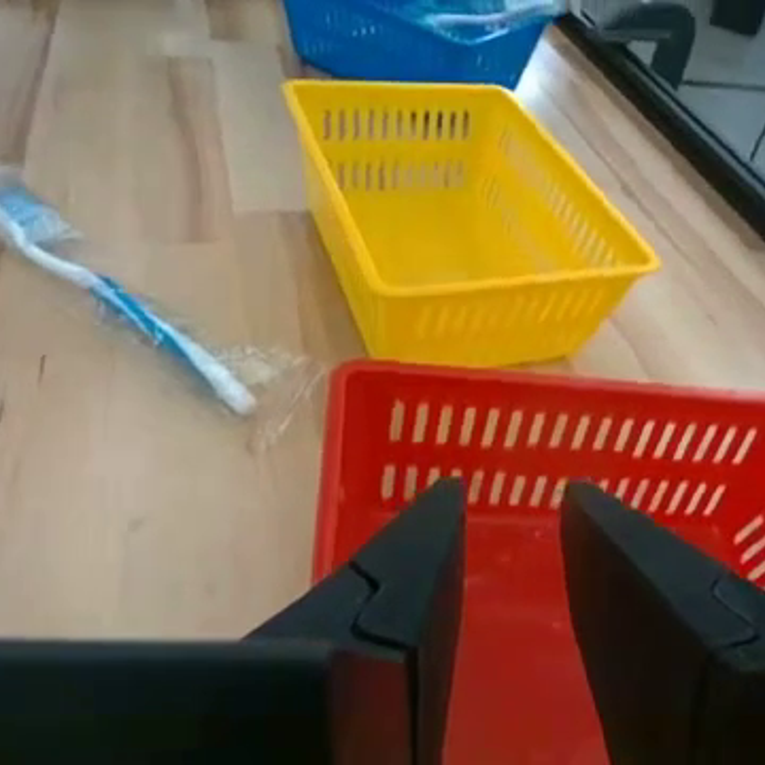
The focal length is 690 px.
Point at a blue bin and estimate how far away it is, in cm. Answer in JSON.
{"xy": [362, 39], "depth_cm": 42.0}
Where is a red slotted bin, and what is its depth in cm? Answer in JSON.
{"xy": [729, 464], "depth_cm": 21.8}
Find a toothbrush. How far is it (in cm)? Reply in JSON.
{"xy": [22, 215], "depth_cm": 27.9}
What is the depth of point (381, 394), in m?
0.195
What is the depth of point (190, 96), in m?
0.396
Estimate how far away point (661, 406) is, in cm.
20.4
